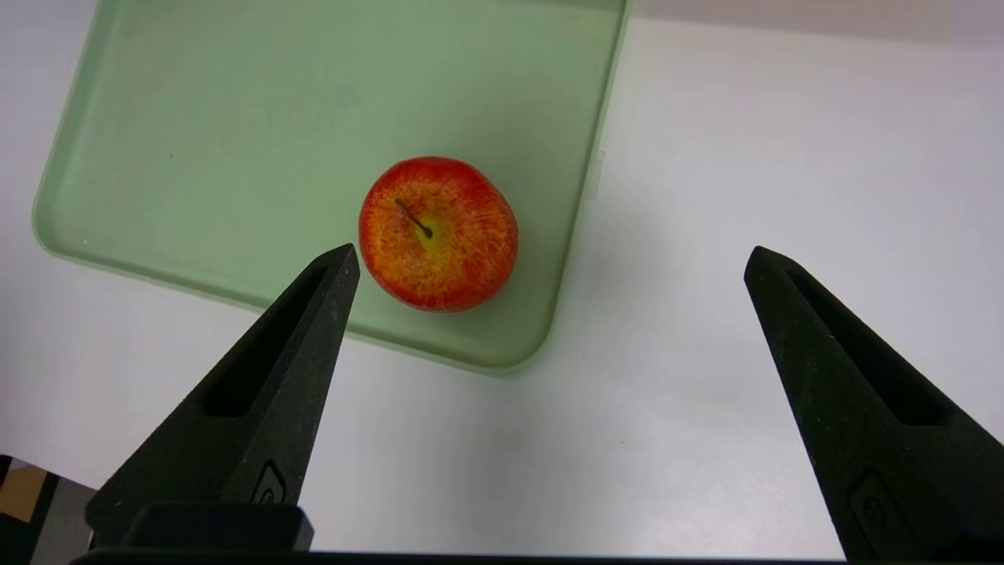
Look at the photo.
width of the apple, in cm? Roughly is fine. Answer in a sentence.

The real-world width of the apple is close to 8 cm.

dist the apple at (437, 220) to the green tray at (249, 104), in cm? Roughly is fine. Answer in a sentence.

A string stretched from the apple at (437, 220) to the green tray at (249, 104) would measure 20 cm.

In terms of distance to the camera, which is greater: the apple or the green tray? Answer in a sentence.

Of the apple and the green tray, the camera is farther from the green tray.

